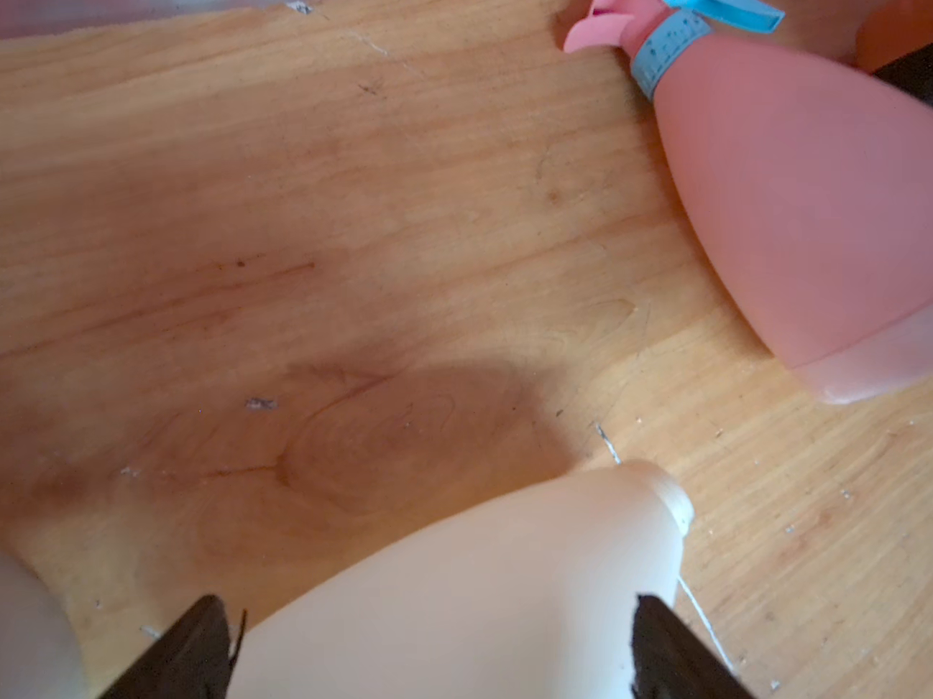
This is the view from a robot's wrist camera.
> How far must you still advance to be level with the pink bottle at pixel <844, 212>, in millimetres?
93
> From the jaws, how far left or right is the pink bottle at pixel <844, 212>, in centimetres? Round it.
right: 13
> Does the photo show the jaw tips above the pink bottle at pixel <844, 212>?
no
